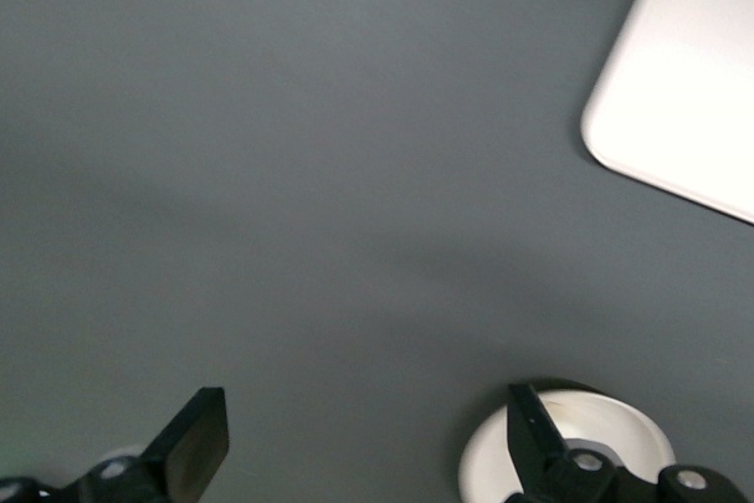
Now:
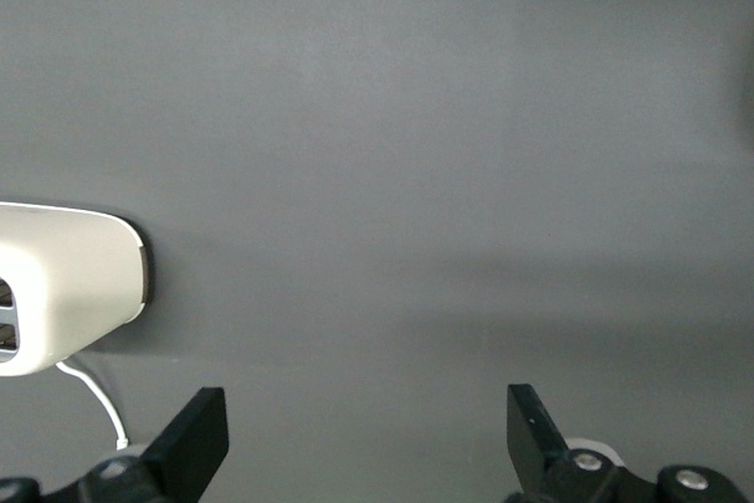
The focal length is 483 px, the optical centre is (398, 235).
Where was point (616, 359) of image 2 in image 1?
[355, 332]
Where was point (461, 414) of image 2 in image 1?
[165, 344]
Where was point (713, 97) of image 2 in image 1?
[541, 44]
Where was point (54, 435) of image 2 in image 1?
out of view
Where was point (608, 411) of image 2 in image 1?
[333, 388]
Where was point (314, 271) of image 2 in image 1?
[10, 116]
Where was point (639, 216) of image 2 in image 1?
[418, 167]
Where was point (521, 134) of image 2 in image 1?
[297, 16]
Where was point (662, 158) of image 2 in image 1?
[462, 102]
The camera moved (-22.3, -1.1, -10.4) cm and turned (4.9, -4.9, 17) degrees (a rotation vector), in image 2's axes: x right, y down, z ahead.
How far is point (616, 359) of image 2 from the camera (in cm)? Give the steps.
In image 1: (355, 332)
Lens distortion: small
Without the rotation = (355, 332) rotated by (-4.9, 4.9, -17) degrees = (432, 378)
Shift in x = 432 - 616 = -184 px
Pixels from centre = 432 - 398 = 34 px
Depth = (focal length × move right - pixels from centre × move ahead) / shift = (483 × (-22.3) - 34 × (-10.4)) / (-184) = (-10770.9 - (-353.6)) / (-184) = -10417.3 / (-184) = 56.6 cm
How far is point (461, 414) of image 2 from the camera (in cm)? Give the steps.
In image 1: (165, 344)
Lens distortion: small
Without the rotation = (165, 344) rotated by (-4.9, 4.9, -17) degrees = (255, 441)
Shift in x = 255 - 461 = -206 px
Pixels from centre = 255 - 398 = -143 px
Depth = (focal length × move right - pixels from centre × move ahead) / shift = (483 × (-22.3) - (-143) × (-10.4)) / (-206) = (-10770.9 - 1487.2) / (-206) = -12258.1 / (-206) = 59.5 cm
